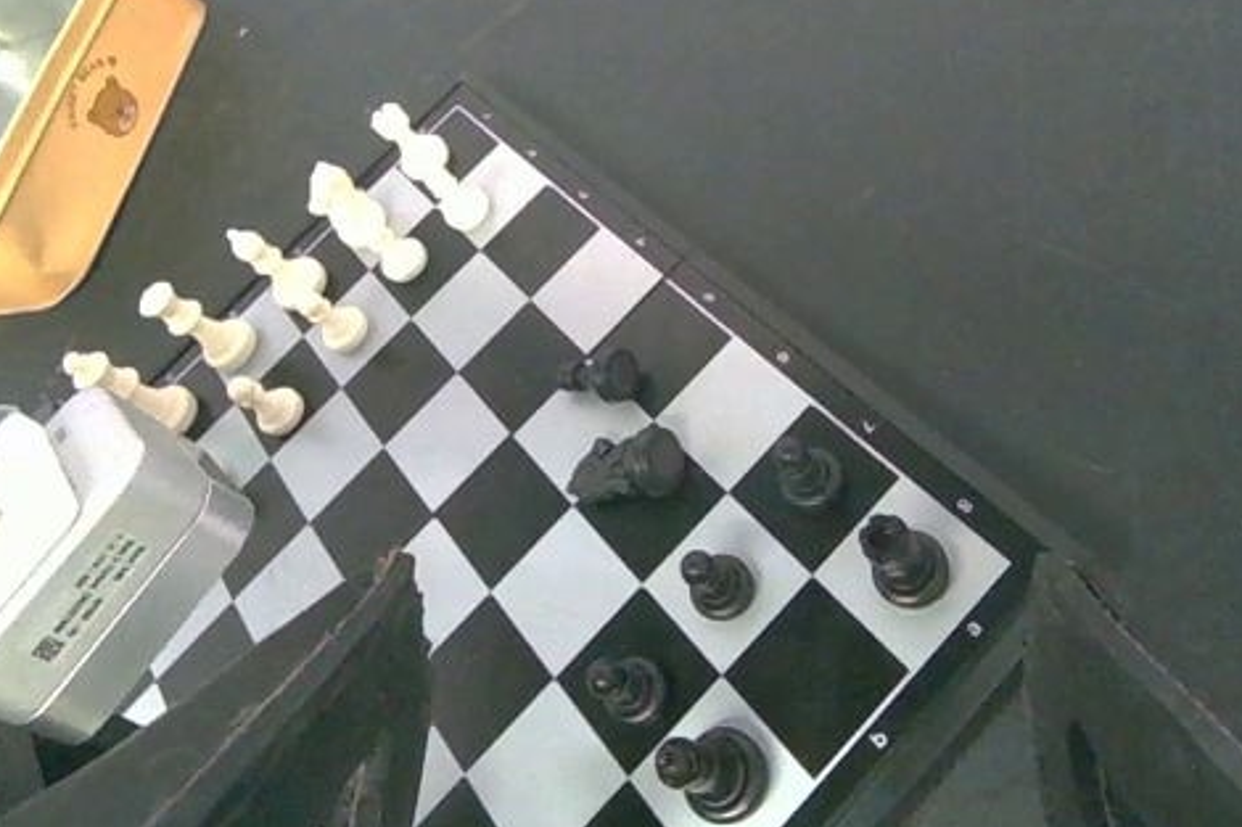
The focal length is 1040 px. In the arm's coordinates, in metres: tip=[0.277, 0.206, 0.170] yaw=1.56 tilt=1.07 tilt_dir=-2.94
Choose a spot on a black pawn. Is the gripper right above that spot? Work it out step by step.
Black pawn: pixel (907, 558)
Where the gripper would land: (989, 806)
Offset right in the picture ≈ -0.006 m
Offset up in the picture ≈ 0.046 m
Picture right, in the arm's axes = (cos(yaw), sin(yaw)) = (cos(1.56), sin(1.56)) = (0.011, 1.000)
Picture up, in the arm's axes = (-sin(yaw), cos(yaw)) = (-1.000, 0.011)
Move = offset right · picture right + offset up · picture up = -0.006 · (0.011, 1.000) + 0.046 · (-1.000, 0.011) = (-0.046, -0.005) m
Goal = tip + move = (0.277, 0.206) + (-0.046, -0.005) = (0.231, 0.201) m
Distance to move = √((-0.046)² + (-0.005)²) = 0.046 m
Lined up (within 0.02 m)? 0.046 ≥ 0.02, so no
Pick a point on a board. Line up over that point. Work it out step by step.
Board: pixel (437, 445)
Where the gripper would land: (989, 806)
Offset right in the picture ≈ -0.145 m
Offset up in the picture ≈ 0.099 m
Picture right, in the arm's axes = (cos(yaw), sin(yaw)) = (cos(1.56), sin(1.56)) = (0.011, 1.000)
Picture up, in the arm's axes = (-sin(yaw), cos(yaw)) = (-1.000, 0.011)
Move = offset right · picture right + offset up · picture up = -0.145 · (0.011, 1.000) + 0.099 · (-1.000, 0.011) = (-0.101, -0.144) m
Goal = tip + move = (0.277, 0.206) + (-0.101, -0.144) = (0.176, 0.062) m
Distance to move = √((-0.101)² + (-0.144)²) = 0.176 m
Lined up before the move (within 0.02 m)? 0.176 ≥ 0.02, so no
